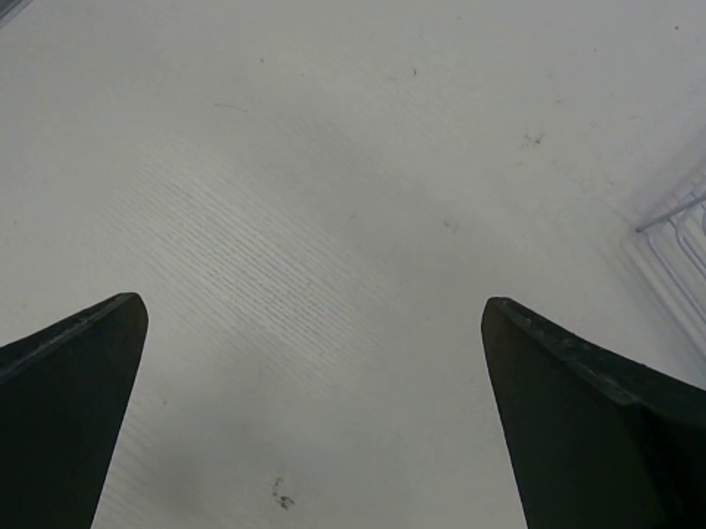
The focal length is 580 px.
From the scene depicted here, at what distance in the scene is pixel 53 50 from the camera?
0.309 meters

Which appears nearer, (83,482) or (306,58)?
(83,482)

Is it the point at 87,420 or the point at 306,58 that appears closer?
the point at 87,420

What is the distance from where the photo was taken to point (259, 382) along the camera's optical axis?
314 millimetres

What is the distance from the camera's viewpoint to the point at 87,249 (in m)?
0.300

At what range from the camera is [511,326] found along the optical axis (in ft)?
0.429

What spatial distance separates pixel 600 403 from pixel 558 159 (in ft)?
1.073

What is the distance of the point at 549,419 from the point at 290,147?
0.849 feet

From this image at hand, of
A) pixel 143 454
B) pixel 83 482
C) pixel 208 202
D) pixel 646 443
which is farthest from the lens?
pixel 208 202

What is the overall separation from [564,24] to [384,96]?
0.151 metres

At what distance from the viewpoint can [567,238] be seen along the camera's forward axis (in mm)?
378

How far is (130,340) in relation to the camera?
0.459 feet

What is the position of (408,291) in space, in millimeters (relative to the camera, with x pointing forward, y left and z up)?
(344, -32, -16)

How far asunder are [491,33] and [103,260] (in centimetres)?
28.7

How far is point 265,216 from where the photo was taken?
32.7 centimetres

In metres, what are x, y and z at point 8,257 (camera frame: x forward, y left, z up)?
(0.289, 0.178, 0.003)

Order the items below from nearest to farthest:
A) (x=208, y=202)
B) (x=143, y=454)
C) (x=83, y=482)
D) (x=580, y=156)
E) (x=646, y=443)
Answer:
(x=646, y=443) → (x=83, y=482) → (x=143, y=454) → (x=208, y=202) → (x=580, y=156)

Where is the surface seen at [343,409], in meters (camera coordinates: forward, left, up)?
(0.324, 0.006, -0.080)

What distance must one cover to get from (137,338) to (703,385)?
384 mm

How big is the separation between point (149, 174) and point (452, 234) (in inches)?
7.16

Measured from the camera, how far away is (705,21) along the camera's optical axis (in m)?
0.437

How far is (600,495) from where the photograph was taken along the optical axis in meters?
0.088

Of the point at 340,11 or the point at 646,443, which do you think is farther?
the point at 340,11
